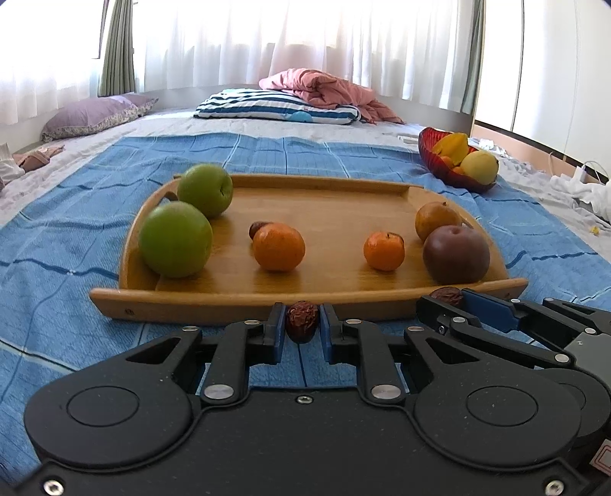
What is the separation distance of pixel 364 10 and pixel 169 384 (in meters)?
1.909

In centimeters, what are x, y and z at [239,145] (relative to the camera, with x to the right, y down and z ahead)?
(-13.9, -20.4, 58.0)

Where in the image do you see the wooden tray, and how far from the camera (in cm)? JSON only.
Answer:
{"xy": [237, 296], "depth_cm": 17.7}

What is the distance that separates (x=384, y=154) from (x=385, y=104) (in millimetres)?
1184

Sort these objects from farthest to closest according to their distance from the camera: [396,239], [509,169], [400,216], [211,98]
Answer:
[211,98] > [509,169] > [400,216] > [396,239]

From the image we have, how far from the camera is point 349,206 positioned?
36.0cm

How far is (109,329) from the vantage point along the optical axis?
158 mm

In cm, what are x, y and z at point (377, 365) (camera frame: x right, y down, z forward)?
(2.0, 3.4, 7.1)

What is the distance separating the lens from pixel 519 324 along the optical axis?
0.421 feet

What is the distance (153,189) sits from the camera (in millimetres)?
358

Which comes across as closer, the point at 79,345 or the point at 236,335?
the point at 236,335

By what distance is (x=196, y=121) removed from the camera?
1.002m

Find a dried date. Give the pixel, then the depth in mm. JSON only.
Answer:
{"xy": [302, 321], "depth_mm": 141}

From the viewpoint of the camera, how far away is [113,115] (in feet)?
3.353

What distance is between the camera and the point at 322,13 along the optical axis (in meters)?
1.284

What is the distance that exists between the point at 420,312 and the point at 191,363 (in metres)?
0.149

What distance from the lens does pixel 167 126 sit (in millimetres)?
890

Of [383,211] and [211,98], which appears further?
[211,98]

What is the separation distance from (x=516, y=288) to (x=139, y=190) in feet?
1.535
